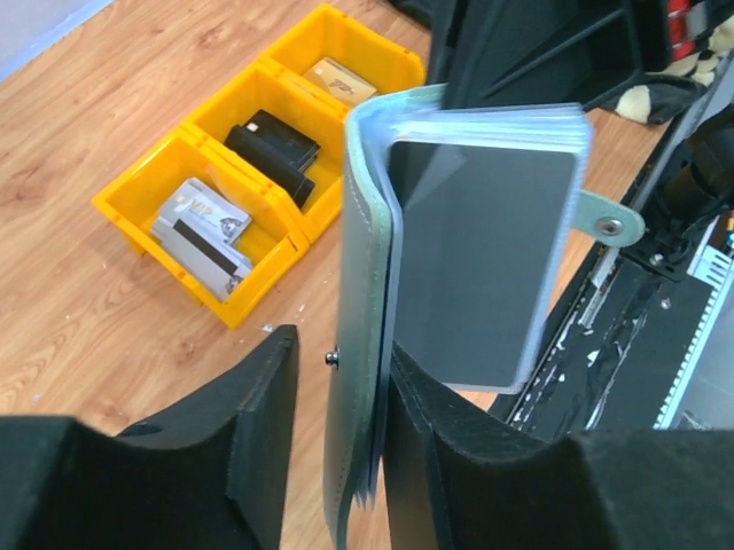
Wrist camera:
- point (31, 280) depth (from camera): 49.9 centimetres
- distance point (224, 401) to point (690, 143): 58.9 centimetres
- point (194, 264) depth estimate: 50.4 centimetres
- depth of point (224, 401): 8.9 centimetres
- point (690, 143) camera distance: 53.0 centimetres
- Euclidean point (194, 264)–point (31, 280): 17.8 centimetres
